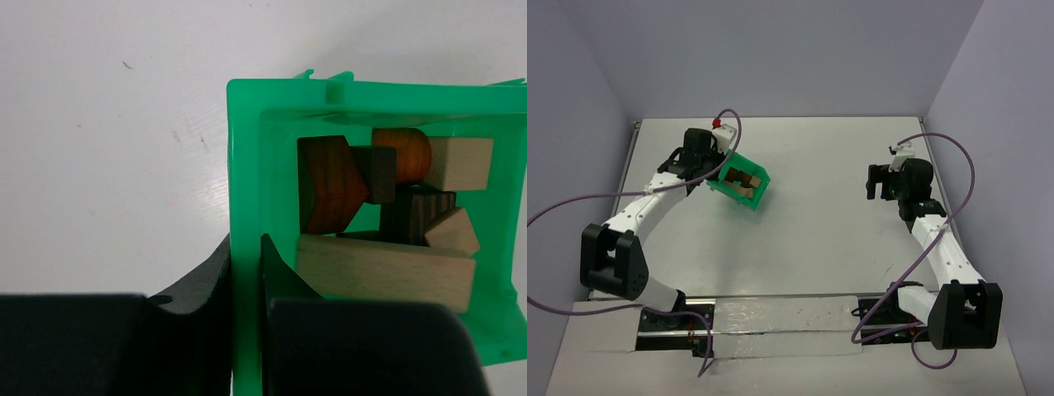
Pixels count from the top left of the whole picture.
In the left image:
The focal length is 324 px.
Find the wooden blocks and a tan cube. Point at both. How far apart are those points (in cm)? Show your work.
Wooden blocks: at (383, 271), depth ≈ 17.1 cm
Tan cube: at (461, 162), depth ≈ 17.5 cm
Offset across the image ≈ 7.4 cm
Depth offset = 17.5 − 17.1 = 0.4 cm
Total distance = √(offset across the image² + depth offset²) = √(7.4² + 0.4²) = 7.4 cm
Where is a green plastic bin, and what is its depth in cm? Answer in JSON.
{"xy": [245, 165], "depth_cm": 10.7}
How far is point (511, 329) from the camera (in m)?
0.17
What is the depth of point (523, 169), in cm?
17.0
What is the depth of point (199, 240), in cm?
30.9
